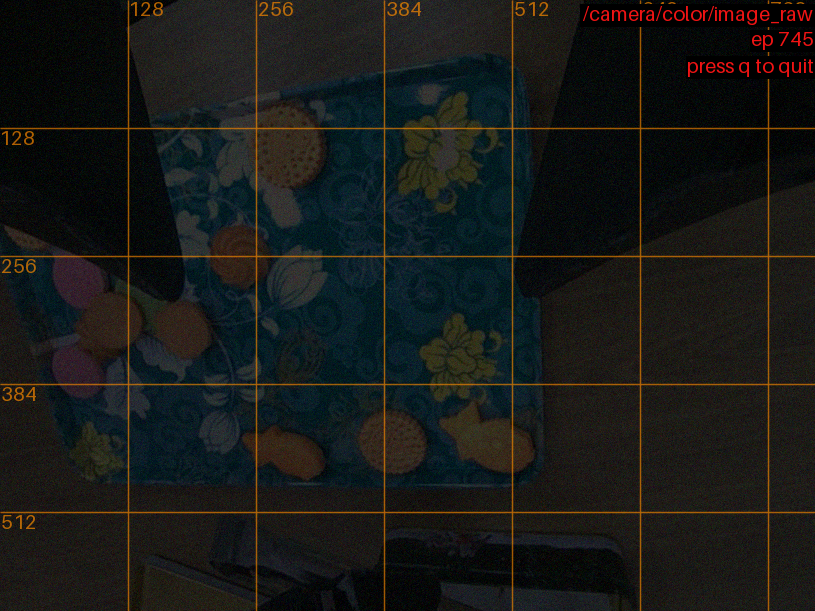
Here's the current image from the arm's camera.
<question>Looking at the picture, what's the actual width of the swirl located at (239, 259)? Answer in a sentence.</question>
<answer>The width of the swirl located at (239, 259) is 1.6 in.</answer>
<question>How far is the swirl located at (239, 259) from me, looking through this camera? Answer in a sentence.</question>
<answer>Measured from the camera, the swirl located at (239, 259) is 14.9 in away.</answer>
